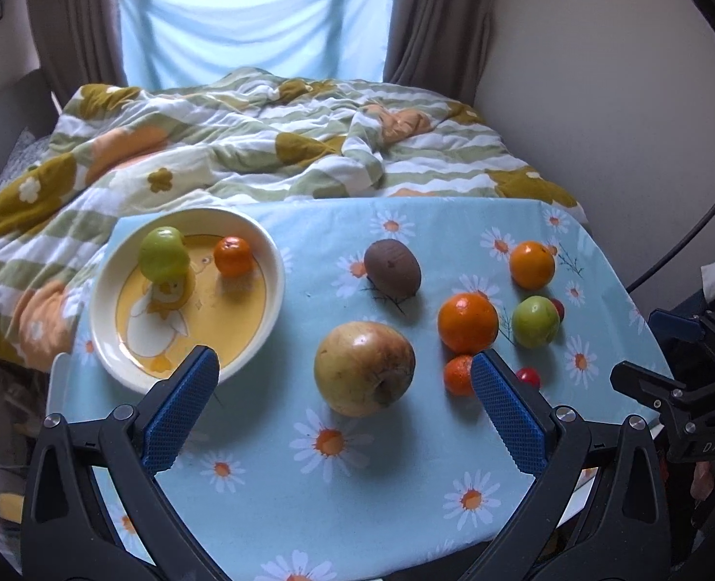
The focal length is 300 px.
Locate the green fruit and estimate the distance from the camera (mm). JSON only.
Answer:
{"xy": [536, 322], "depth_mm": 246}

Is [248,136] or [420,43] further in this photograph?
[420,43]

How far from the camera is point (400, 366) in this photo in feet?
0.65

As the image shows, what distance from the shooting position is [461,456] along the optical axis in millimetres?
216

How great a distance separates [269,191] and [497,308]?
0.51m

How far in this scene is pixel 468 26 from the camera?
0.90 meters

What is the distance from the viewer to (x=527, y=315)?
0.836 ft

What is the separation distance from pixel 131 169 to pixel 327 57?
1.10 m

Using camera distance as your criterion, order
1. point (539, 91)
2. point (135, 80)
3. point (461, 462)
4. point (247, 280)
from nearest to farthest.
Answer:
1. point (461, 462)
2. point (247, 280)
3. point (539, 91)
4. point (135, 80)

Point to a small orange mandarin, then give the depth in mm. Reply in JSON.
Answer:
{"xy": [234, 256], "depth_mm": 255}

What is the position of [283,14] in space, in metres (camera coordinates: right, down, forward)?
(-0.325, -1.229, 0.884)

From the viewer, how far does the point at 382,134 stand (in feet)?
2.48

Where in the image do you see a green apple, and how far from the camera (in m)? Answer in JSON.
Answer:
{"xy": [165, 252], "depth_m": 0.229}

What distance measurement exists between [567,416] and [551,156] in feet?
3.63

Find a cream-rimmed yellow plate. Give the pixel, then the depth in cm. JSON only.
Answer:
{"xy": [105, 277], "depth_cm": 22.4}

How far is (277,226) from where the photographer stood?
0.33 meters

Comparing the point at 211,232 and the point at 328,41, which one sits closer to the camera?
the point at 211,232

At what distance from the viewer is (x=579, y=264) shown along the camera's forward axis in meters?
0.36

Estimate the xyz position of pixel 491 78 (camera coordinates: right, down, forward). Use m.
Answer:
(0.614, -0.925, 0.994)

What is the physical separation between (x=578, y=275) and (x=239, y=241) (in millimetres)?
438

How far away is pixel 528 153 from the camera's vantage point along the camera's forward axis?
93.1 centimetres
